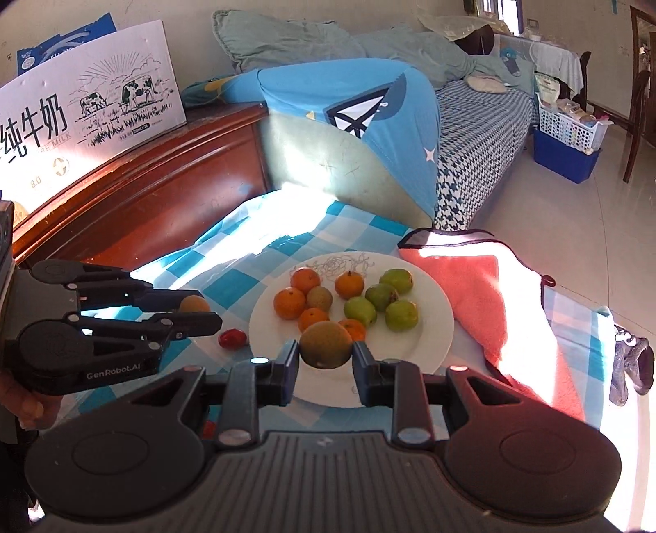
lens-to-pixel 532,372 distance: 0.20 metres
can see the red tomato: YES
